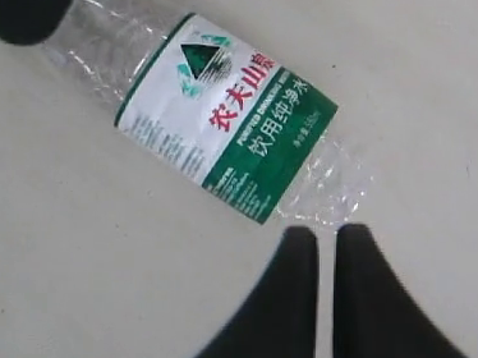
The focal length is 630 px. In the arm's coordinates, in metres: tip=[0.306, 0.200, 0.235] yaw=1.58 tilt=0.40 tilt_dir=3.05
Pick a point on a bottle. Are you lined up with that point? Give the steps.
Bottle: pixel (187, 90)
Going straight down, the gripper lands at: (302, 176)
Error right in the picture ~ -0.059 m
Error up in the picture ~ 0.046 m
Picture right, in the arm's axes = (cos(yaw), sin(yaw)) = (cos(1.58), sin(1.58)) = (-0.009, 1.000)
Picture up, in the arm's axes = (-sin(yaw), cos(yaw)) = (-1.000, -0.009)
Move = error right * picture right + error up * picture up = -0.059 * (-0.009, 1.000) + 0.046 * (-1.000, -0.009) = (-0.045, -0.059) m
Goal = tip + move = (0.306, 0.200) + (-0.045, -0.059) = (0.261, 0.141) m
Distance to move = sqrt((-0.045)**2 + (-0.059)**2) = 0.074 m
Lined up (within 0.02 m)? 0.074 >= 0.02, so no
